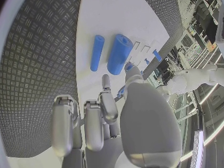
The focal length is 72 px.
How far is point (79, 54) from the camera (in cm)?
9.2
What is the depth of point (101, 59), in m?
0.132
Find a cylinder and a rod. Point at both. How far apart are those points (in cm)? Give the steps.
Cylinder: pixel (119, 54), depth ≈ 11.2 cm
Rod: pixel (96, 52), depth ≈ 9.6 cm
Difference in the image plane ≈ 3.4 cm
Depth difference = 11.2 − 9.6 = 1.6 cm
Distance = √(difference in the image plane² + depth difference²) = √(3.4² + 1.6²) = 3.8 cm
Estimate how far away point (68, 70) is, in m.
0.098
